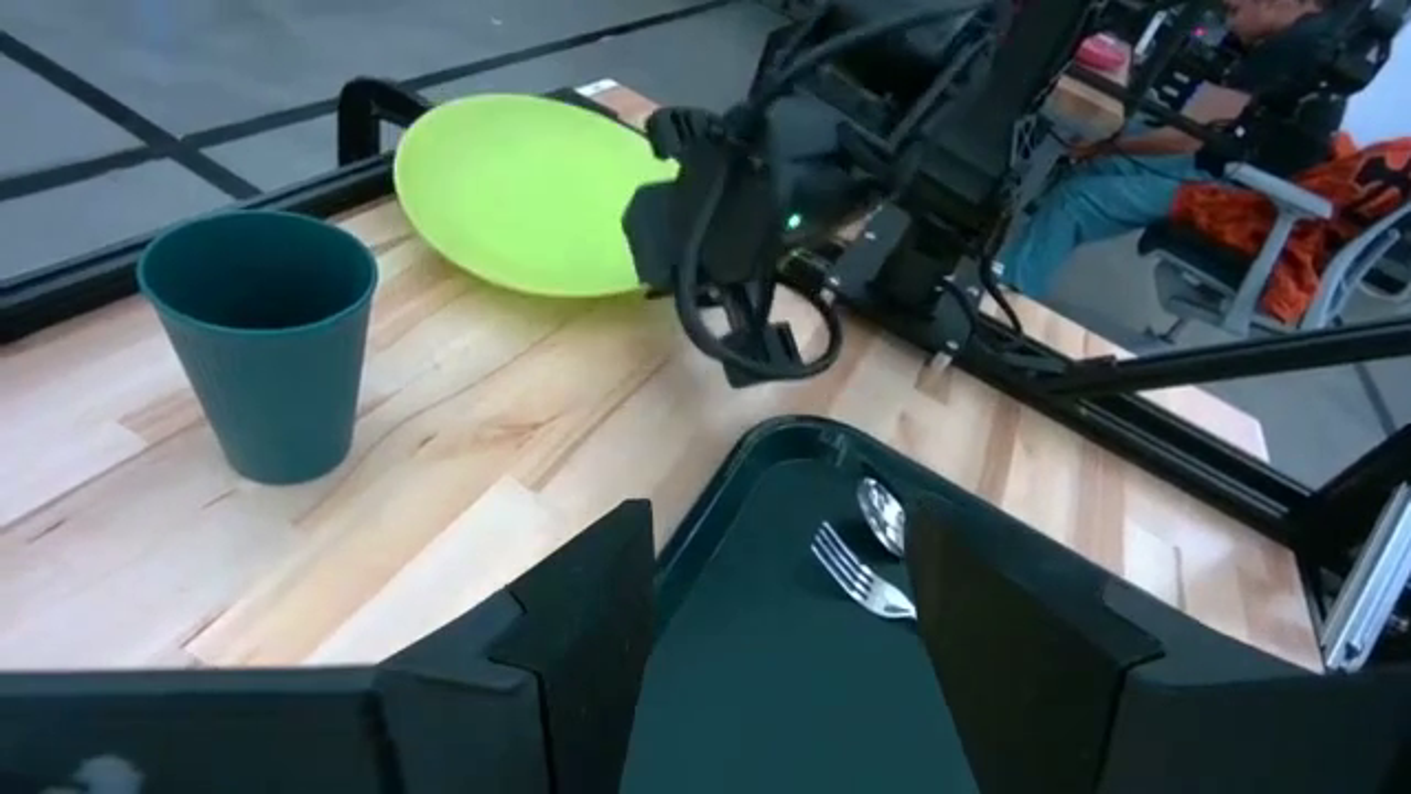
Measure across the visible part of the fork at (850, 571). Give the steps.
Physical span ≈ 6.5 cm
Edges: (814, 537), (903, 619)
Span in pixels = √((903 − 814)² + (619 − 537)²) = 121 px
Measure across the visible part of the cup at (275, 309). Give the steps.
Physical span ≈ 11.9 cm
Edges: (226, 212), (347, 452)
Span in pixels = √((347 − 226)² + (452 − 212)²) = 269 px
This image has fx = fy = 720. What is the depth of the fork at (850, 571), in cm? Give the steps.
Distance = focal length × physical span ÷ span in pixels = 720 × 6.5 ÷ 121 = 38.7 cm
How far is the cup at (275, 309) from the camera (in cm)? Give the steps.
Distance = focal length × physical span ÷ span in pixels = 720 × 11.9 ÷ 269 = 31.9 cm
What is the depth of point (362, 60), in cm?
245.2
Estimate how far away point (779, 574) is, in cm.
38.8
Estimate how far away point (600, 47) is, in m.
3.225
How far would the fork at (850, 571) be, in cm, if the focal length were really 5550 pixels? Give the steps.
Distance = focal length × physical span ÷ span in pixels = 5550 × 6.5 ÷ 121 = 298.1 cm
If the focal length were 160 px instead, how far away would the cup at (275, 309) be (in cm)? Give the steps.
Distance = focal length × physical span ÷ span in pixels = 160 × 11.9 ÷ 269 = 7.1 cm
